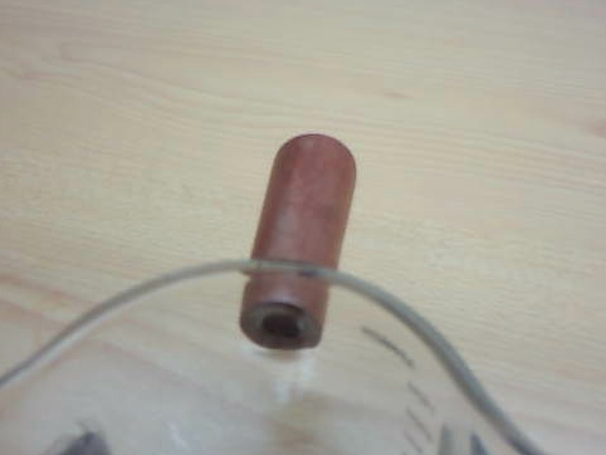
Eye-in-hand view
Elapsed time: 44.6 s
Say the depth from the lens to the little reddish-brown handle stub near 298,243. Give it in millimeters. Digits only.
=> 99
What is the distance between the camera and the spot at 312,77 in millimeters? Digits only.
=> 277
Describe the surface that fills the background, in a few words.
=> light wood-grain surface
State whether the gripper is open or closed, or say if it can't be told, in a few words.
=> can't be told
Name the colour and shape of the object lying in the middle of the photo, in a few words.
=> reddish-brown cylinder
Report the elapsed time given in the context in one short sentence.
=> The elapsed time is 44.6 s.
